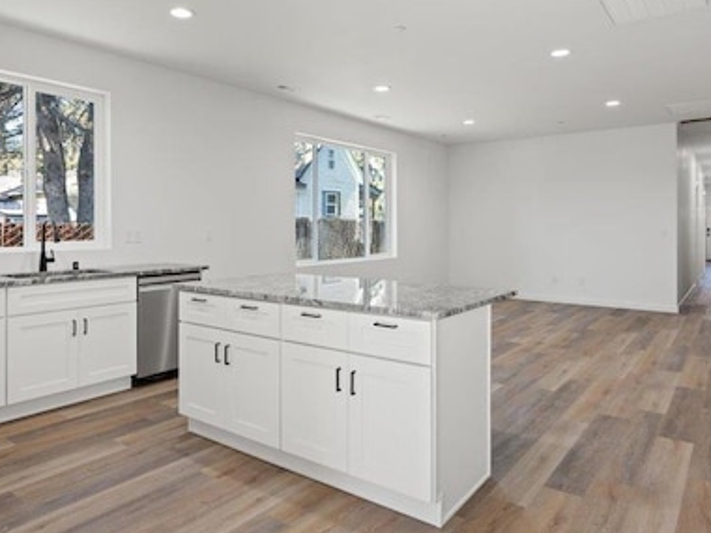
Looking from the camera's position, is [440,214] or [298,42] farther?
[440,214]

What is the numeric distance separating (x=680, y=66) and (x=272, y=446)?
474 centimetres

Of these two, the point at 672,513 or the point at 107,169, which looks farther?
the point at 107,169

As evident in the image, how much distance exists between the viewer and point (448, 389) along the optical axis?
2.41 meters

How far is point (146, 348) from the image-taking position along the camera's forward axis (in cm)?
428

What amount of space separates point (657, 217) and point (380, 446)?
6.91 metres

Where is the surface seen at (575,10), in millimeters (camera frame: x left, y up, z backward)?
(-1460, 1714, -3594)

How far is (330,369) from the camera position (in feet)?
8.58

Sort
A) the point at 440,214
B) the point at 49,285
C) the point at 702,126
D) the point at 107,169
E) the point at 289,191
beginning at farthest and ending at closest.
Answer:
the point at 440,214
the point at 702,126
the point at 289,191
the point at 107,169
the point at 49,285

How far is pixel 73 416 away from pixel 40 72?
2534 mm

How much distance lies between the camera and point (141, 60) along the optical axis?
4.55 metres

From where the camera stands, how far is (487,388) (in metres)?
2.78

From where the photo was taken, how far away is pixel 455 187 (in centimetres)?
970

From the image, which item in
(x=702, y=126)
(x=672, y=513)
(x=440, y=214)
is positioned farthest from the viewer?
(x=440, y=214)

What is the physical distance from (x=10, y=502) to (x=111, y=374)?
5.06 feet

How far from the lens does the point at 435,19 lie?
12.2ft

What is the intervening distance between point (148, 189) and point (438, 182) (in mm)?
5807

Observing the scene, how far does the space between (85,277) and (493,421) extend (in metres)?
2.92

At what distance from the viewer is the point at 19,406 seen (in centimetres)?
359

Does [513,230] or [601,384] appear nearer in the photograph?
[601,384]

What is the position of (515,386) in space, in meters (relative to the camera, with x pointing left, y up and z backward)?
(-1.23, -0.91, -4.39)

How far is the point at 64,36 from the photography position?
3.97 metres

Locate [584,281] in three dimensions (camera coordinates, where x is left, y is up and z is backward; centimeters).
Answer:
(-347, -20, -856)
